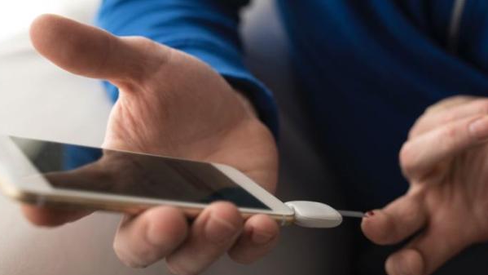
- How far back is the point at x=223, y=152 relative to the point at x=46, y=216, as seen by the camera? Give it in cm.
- about 10.3 centimetres
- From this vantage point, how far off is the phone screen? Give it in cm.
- about 32.6 centimetres
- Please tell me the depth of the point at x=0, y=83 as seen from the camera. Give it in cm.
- about 46.0 centimetres
